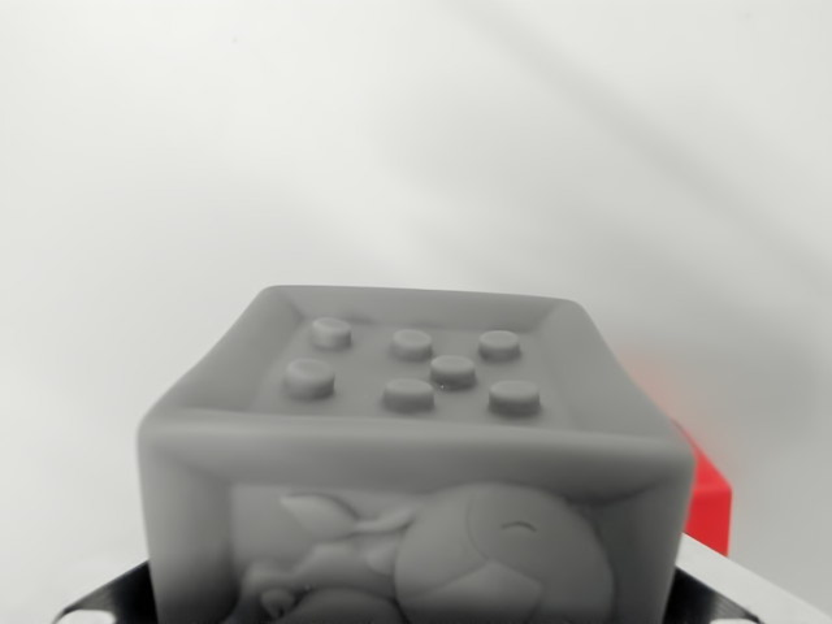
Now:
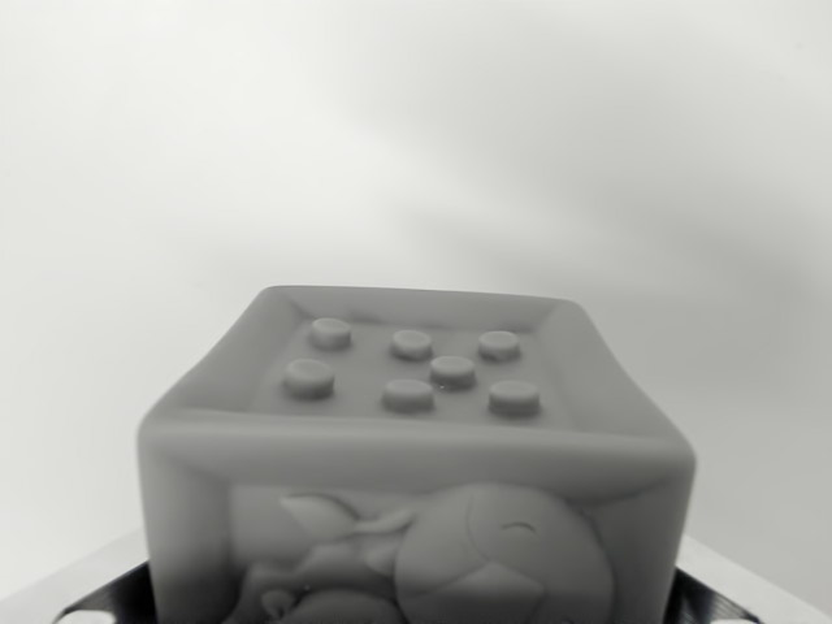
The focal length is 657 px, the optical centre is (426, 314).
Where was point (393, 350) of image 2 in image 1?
moved
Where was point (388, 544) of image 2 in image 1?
moved
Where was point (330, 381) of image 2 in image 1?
moved
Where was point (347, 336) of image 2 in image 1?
moved
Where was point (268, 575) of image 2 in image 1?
moved
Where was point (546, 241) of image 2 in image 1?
out of view
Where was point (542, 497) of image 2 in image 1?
moved
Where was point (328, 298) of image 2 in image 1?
moved
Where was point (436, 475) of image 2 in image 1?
moved
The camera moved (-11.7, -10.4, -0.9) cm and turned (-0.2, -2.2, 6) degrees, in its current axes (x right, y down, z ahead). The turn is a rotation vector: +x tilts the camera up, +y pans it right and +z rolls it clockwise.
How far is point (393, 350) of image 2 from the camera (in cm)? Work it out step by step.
In image 1: it moved, so can't triangulate
Depth ~ 9.0 cm
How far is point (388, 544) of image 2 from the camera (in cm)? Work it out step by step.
In image 1: it moved, so can't triangulate
Depth ~ 7.0 cm
